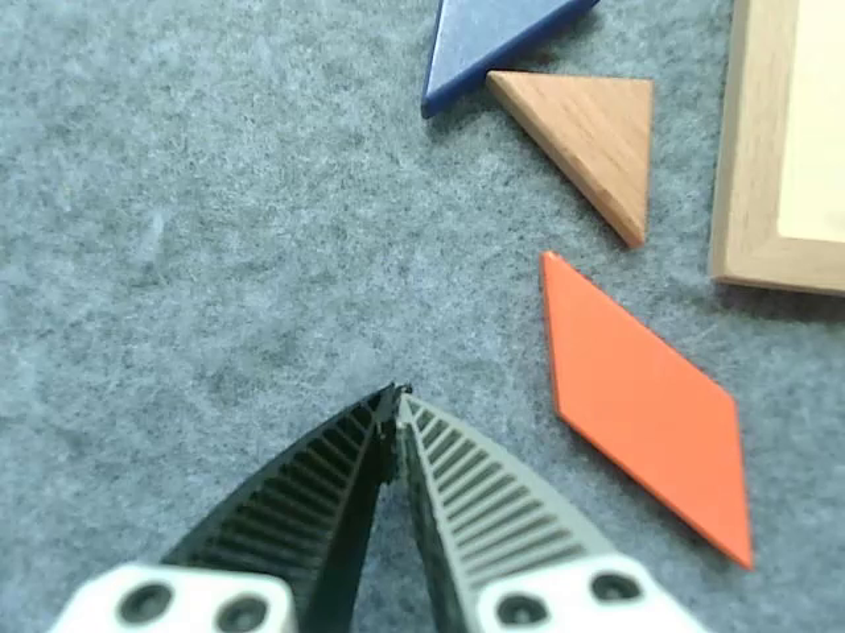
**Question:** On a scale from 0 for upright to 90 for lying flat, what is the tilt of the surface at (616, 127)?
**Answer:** 89 degrees

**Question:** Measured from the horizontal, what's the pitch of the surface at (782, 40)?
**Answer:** 5 degrees

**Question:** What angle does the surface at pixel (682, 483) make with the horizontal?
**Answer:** 1 degree

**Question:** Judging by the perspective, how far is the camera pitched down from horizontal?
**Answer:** 86 degrees

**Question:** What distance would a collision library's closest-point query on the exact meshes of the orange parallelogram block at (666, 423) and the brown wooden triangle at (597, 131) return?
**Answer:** 1.2 cm

